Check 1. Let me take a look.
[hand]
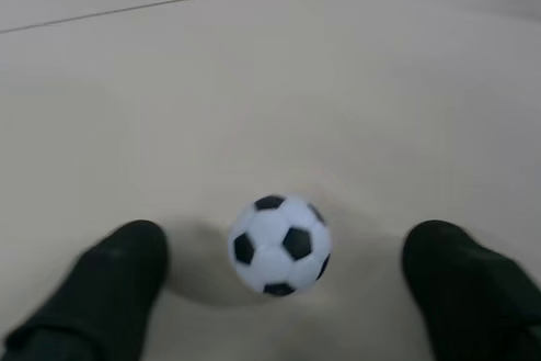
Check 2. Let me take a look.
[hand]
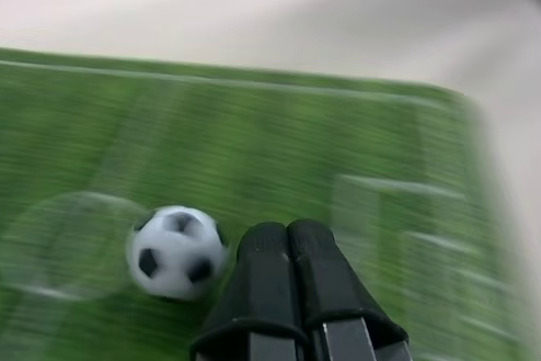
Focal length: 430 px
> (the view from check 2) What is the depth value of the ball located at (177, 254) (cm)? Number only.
9.9
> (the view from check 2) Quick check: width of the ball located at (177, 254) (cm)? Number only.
2.5
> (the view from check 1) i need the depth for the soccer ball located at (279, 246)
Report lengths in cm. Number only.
8.7
